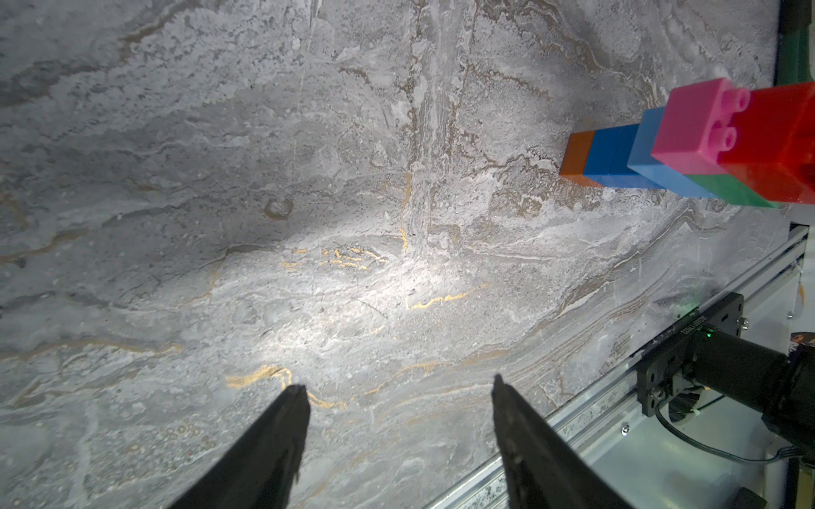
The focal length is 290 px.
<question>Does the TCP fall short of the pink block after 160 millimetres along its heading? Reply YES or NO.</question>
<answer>NO</answer>
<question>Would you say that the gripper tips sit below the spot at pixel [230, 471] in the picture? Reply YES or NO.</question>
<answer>NO.</answer>
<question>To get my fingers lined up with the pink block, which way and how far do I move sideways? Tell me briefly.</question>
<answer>Around 133 millimetres to the right.</answer>
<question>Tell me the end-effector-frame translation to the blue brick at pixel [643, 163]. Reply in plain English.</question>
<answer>133 millimetres to the right, 53 millimetres up and 95 millimetres forward in the hand's frame.</answer>
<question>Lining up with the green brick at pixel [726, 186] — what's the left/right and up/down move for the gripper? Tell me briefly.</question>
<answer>Roughly 172 millimetres to the right and 44 millimetres up.</answer>
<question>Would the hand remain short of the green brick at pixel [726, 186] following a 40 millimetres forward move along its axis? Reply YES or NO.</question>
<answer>YES</answer>
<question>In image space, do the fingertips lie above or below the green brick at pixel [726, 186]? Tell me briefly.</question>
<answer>The fingertips appear below the green brick at pixel [726, 186] in the picture.</answer>
